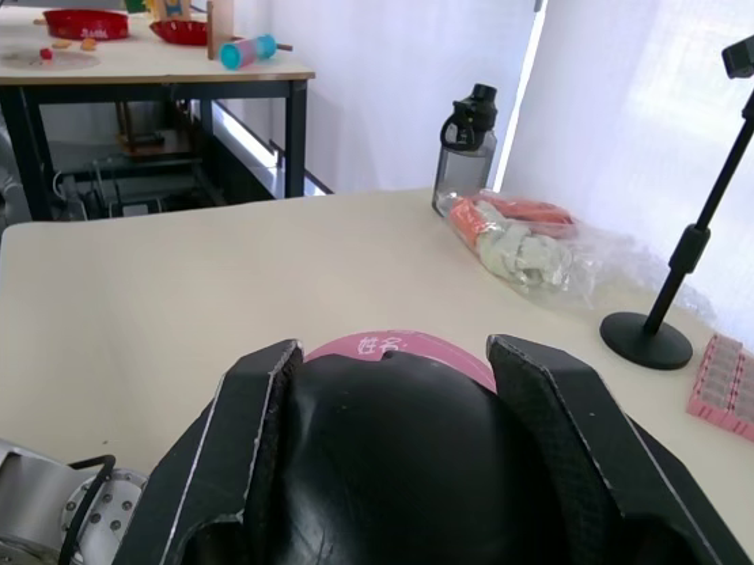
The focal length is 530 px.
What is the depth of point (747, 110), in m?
0.495
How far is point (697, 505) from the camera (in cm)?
5.8
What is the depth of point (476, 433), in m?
0.073
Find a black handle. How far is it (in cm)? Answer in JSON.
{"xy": [385, 503], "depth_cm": 6.5}
